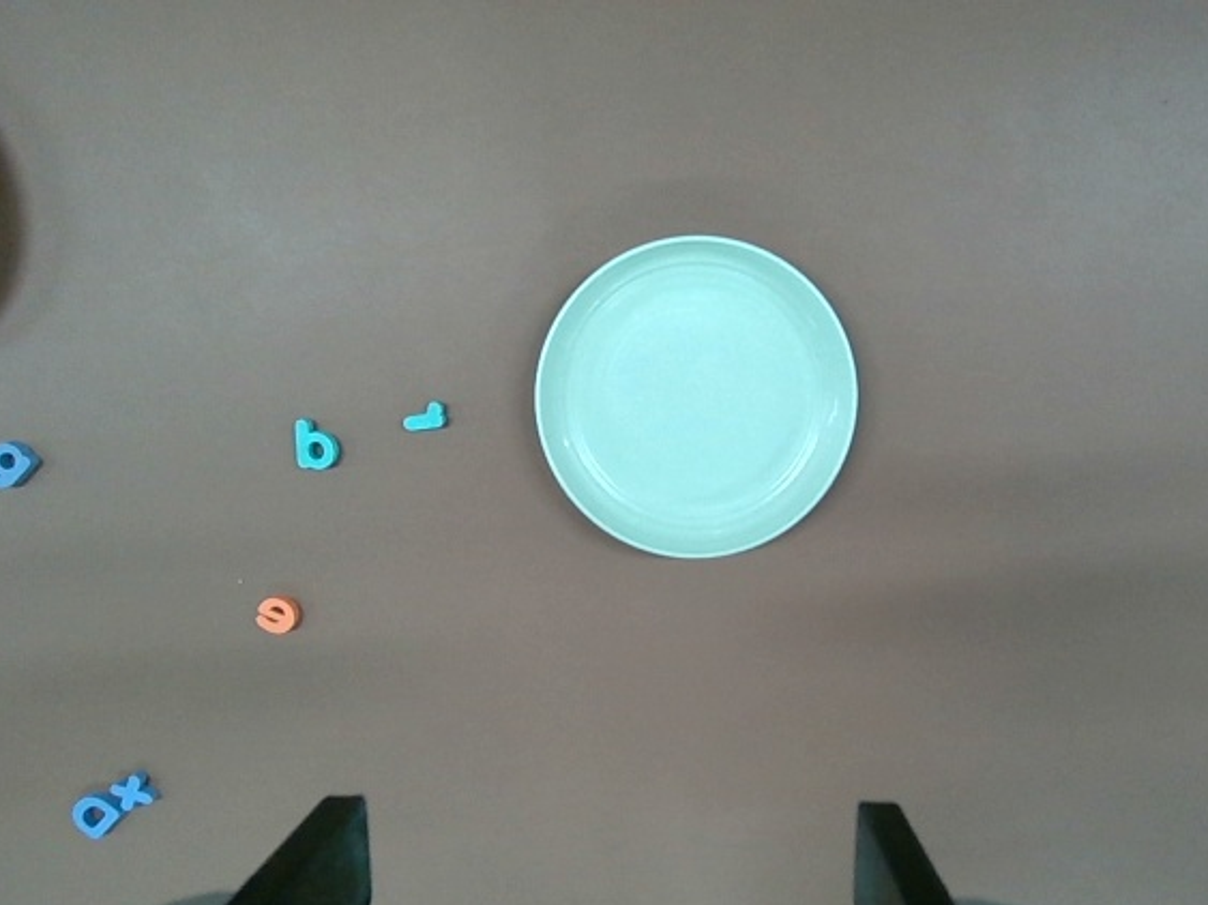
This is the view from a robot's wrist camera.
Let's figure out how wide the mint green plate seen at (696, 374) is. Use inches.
Around 7.8 in.
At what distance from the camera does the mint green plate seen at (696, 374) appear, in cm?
Around 52.8 cm.
